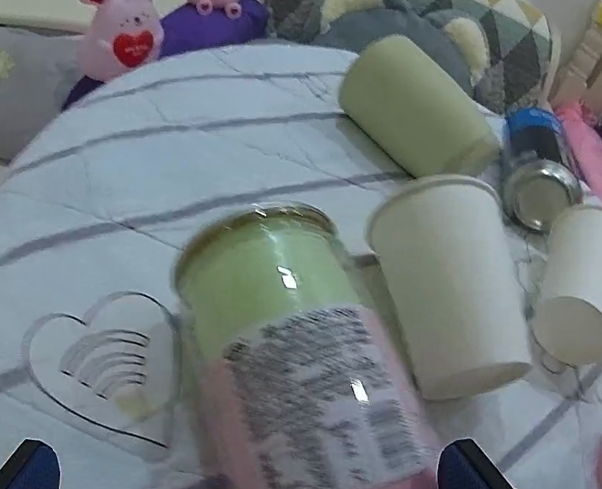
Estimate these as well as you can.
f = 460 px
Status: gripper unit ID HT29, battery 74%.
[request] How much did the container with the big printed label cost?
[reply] I can't tell its price from the photo.
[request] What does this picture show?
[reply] It shows cups and cans lying on a striped white quilted cover, with soft toys behind them.
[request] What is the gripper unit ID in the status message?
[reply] The gripper unit ID is HT29.
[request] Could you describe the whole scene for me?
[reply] Several cups and cans lie on a white quilted cover with grey stripes and a heart design. A large green and pink container with a printed label is closest to the camera. Soft toys and patterned fabric are in the background.
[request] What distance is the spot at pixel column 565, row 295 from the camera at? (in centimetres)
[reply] 22.3 cm
